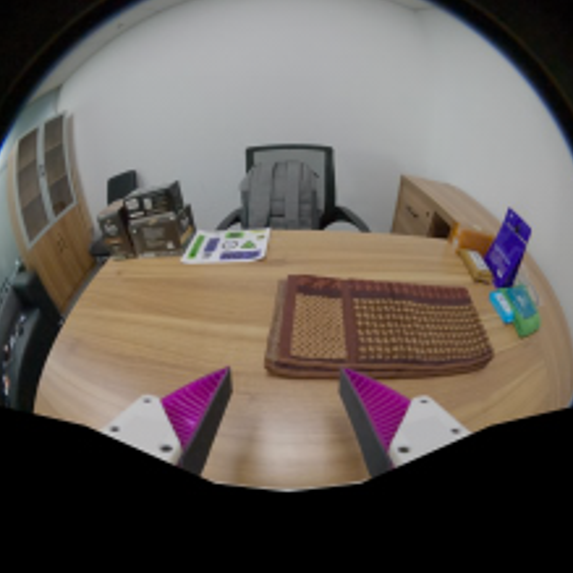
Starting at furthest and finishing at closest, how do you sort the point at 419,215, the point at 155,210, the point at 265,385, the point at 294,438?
the point at 419,215 > the point at 155,210 > the point at 265,385 > the point at 294,438

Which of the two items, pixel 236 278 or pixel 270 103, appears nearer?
pixel 236 278

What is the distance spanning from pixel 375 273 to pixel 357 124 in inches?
53.66

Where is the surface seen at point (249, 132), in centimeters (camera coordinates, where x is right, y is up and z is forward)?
(-24.7, 103.0, 126.3)

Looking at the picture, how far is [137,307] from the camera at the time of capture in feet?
1.226

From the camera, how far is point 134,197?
393 mm

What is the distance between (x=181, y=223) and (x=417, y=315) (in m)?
0.506

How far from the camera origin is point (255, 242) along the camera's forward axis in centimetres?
52.3

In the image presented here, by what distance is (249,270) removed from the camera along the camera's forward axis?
448mm

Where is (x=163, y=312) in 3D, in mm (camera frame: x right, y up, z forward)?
(-220, -47, 367)

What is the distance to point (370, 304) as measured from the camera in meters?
0.345

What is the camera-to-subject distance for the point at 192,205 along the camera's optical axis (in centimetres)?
159.1

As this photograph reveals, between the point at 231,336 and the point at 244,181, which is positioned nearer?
the point at 231,336

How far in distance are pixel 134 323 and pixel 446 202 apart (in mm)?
1170

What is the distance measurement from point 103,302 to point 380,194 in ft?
5.829

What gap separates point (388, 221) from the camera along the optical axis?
5.529ft

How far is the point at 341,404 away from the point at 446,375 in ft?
0.555

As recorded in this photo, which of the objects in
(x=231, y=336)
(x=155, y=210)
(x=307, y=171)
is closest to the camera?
(x=231, y=336)

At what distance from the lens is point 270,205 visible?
87.5 centimetres

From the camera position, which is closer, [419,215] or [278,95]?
[419,215]

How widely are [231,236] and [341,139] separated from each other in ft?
4.142

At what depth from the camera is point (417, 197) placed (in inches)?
37.10

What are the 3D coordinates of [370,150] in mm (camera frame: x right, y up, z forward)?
(590, 960, 1331)
